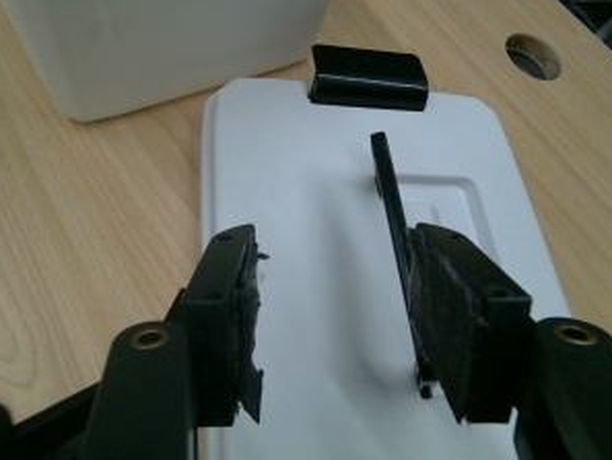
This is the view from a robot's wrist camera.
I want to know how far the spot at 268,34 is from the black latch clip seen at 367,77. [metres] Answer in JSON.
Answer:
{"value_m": 0.059}
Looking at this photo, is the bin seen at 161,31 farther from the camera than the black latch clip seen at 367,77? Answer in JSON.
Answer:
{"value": false}
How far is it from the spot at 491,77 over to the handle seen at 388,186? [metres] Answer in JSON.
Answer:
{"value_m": 0.181}
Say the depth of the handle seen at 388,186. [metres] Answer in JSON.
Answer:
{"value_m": 0.215}
